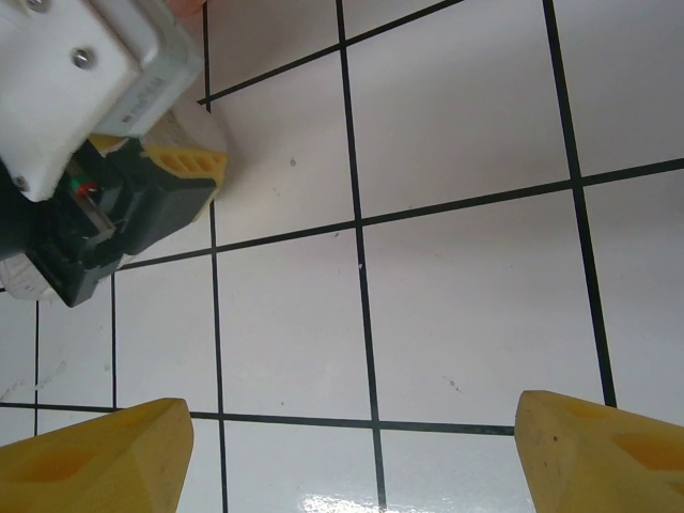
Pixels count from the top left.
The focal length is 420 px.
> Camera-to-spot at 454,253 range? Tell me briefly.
Estimated at 194 millimetres.
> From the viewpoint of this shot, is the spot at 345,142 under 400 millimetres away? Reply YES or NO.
YES
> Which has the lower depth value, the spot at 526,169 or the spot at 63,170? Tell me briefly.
Going with the spot at 63,170.
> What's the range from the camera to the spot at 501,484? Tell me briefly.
The depth is 177 millimetres.
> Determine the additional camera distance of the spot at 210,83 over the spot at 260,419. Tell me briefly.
It's 38 millimetres deeper.
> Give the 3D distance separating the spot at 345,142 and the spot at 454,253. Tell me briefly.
Straight line: 83 millimetres.
